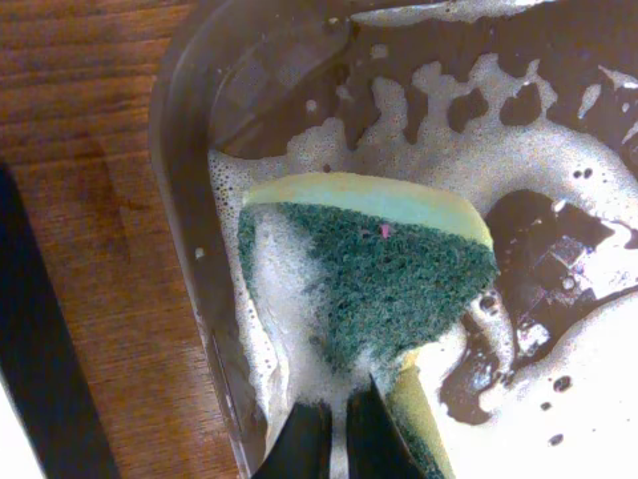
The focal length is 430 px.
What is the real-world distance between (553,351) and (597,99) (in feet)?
0.32

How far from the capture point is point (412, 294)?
0.268 feet

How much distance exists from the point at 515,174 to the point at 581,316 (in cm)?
6.7

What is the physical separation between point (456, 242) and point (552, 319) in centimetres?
11.0

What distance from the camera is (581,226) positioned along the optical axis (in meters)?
0.15

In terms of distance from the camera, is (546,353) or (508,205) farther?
(546,353)

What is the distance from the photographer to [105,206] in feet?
0.45

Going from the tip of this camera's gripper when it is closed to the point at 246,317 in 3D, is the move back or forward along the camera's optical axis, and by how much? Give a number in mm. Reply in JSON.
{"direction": "forward", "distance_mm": 58}

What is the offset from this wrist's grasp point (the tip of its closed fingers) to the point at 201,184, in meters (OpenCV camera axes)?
(-0.041, -0.051, 0.040)

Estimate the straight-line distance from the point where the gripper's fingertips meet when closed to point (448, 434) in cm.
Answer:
10.9

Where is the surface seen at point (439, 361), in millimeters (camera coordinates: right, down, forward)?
(47, 47, 165)

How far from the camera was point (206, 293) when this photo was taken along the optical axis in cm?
14.6

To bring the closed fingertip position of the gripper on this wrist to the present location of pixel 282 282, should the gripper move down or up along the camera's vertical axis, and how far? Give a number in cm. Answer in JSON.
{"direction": "up", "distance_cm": 2.6}

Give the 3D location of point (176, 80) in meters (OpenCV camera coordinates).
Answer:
(-0.040, -0.045, 0.124)

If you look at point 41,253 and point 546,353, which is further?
point 546,353

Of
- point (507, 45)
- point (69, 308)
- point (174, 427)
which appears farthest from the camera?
point (174, 427)

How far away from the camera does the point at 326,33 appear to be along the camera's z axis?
0.12 meters

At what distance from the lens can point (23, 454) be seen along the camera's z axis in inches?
6.52

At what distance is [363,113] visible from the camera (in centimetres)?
13.2

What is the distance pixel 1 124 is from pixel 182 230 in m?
0.06

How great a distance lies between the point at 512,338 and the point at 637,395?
0.238 ft

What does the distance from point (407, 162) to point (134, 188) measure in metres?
0.09

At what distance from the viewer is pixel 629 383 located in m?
0.18

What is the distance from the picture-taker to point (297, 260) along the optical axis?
80 mm

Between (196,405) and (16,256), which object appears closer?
(16,256)

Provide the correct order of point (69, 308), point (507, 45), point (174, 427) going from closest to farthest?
point (507, 45) → point (69, 308) → point (174, 427)

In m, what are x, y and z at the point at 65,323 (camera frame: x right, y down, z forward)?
(-0.086, 0.029, 0.150)
